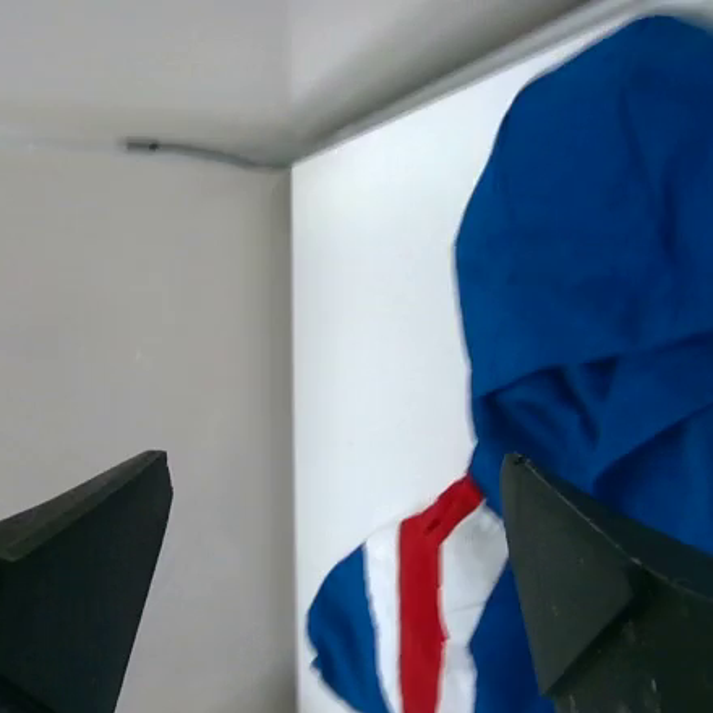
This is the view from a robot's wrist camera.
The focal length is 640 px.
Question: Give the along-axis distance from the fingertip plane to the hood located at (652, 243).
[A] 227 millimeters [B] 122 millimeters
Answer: [B] 122 millimeters

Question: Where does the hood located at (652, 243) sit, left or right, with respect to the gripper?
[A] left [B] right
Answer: [B] right

